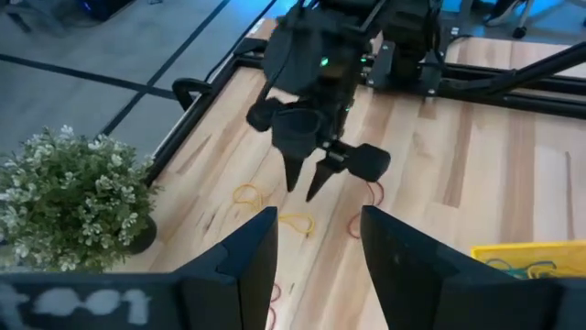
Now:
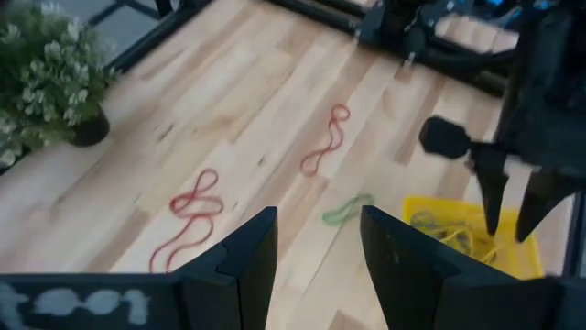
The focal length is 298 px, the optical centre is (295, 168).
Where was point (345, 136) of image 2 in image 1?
[386, 188]
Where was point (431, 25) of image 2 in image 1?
[442, 56]
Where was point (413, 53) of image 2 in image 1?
[432, 89]
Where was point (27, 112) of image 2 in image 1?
[88, 243]
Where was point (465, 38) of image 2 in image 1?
[479, 60]
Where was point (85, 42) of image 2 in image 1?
[127, 165]
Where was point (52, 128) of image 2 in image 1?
[110, 253]
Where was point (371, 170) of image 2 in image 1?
[422, 220]
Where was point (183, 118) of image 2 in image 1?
[223, 205]
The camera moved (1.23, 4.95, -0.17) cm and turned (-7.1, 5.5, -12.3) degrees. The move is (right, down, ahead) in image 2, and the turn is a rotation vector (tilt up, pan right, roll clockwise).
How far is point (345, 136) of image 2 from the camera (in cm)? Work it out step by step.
Match in image 1: (386, 188)
Lens distortion: small
Corrected for the turn = (386, 188) rotated by (7.1, -5.5, 12.3) degrees = (353, 167)
Parallax in y = 167 - 136 = 31 px
Pixels from centre = 167 - 168 = -1 px
Depth = (focal length × move down - pixels from centre × move ahead) / parallax = (298 × 4.95 - (-1) × (-0.17)) / 31 = (1475.1 - 0.17) / 31 = 1474.93 / 31 = 47.6 cm
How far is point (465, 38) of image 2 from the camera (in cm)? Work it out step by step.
Match in image 1: (479, 60)
Lens distortion: small
Corrected for the turn = (479, 60) rotated by (7.1, -5.5, 12.3) degrees = (471, 63)
Parallax in y = 63 - 38 = 25 px
Pixels from centre = 63 - 168 = -105 px
Depth = (focal length × move down - pixels from centre × move ahead) / parallax = (298 × 4.95 - (-105) × (-0.17)) / 25 = (1475.1 - 17.85) / 25 = 1457.25 / 25 = 58.3 cm
